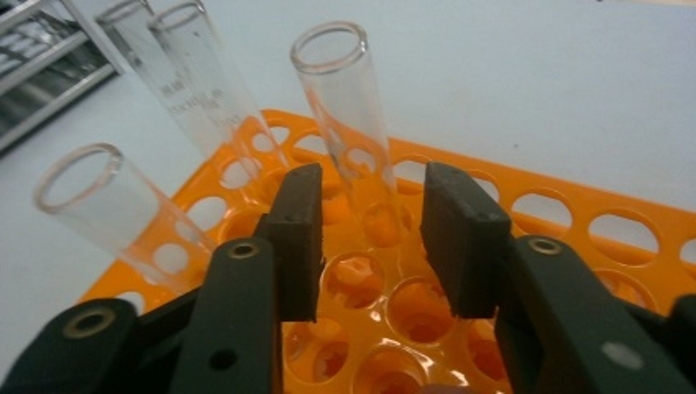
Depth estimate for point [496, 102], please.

215 mm

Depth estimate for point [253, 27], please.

325 mm

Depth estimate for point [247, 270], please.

66 mm

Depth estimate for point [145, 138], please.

255 mm

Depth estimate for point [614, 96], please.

202 mm

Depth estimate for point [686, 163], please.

169 mm

